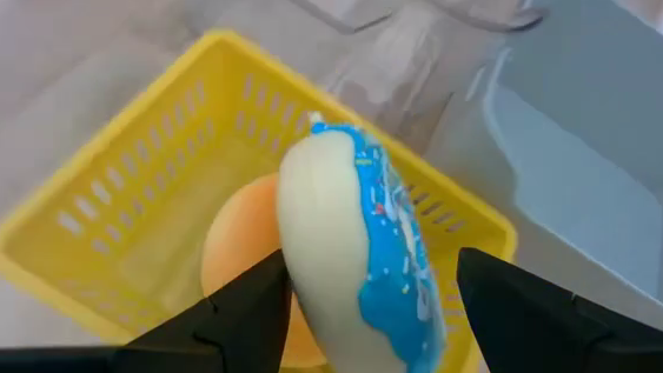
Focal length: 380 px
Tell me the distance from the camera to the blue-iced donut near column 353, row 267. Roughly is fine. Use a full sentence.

The distance from the camera to the blue-iced donut near column 353, row 267 comes out to 0.08 metres.

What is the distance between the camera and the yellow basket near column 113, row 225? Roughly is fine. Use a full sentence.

From the lens, the yellow basket near column 113, row 225 is about 0.15 metres away.

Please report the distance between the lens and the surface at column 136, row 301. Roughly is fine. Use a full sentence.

The surface at column 136, row 301 has a depth from the camera of 0.16 metres.

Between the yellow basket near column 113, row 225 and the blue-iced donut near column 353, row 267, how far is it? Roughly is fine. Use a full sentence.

Measured in 3D, the distance from the blue-iced donut near column 353, row 267 to the yellow basket near column 113, row 225 is 0.11 metres.

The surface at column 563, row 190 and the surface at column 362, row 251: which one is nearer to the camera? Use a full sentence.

Checking the surface at column 563, row 190 against the surface at column 362, row 251, the one with less depth is the surface at column 362, row 251.

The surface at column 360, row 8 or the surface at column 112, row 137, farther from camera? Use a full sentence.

Between the surface at column 112, row 137 and the surface at column 360, row 8, the one that lies farther from the camera is the surface at column 360, row 8.

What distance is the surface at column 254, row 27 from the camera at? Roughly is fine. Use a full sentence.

The camera sees the surface at column 254, row 27 at a depth of 0.23 metres.

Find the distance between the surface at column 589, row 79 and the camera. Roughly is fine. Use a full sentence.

The estimated depth of the surface at column 589, row 79 from the camera is 0.24 metres.

